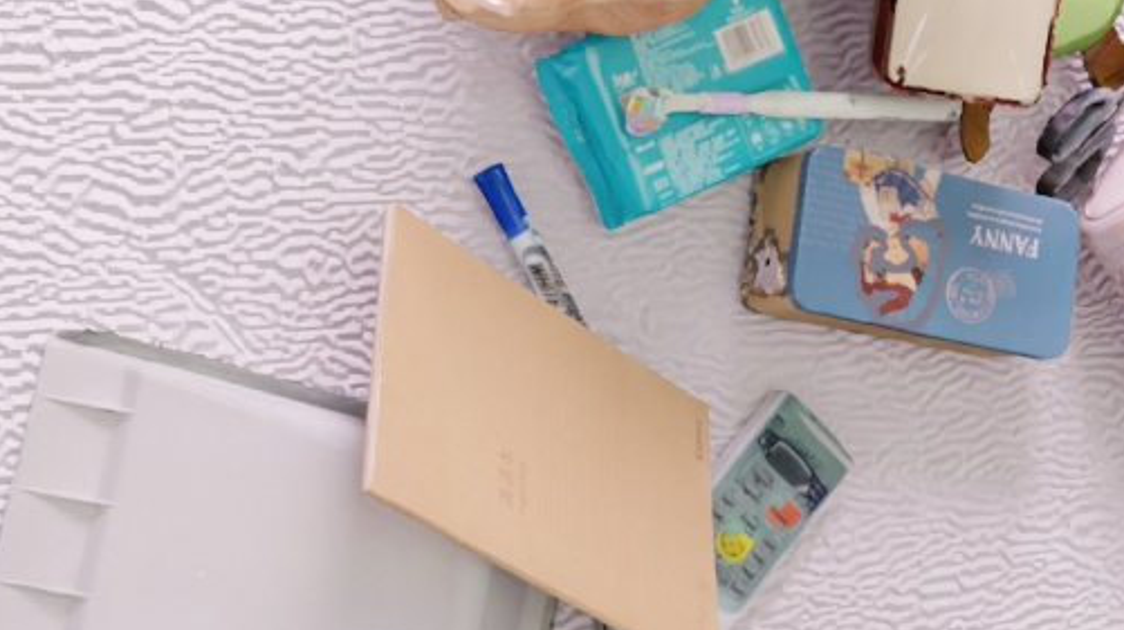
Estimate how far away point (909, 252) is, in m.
1.026
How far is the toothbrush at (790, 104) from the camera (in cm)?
100.2
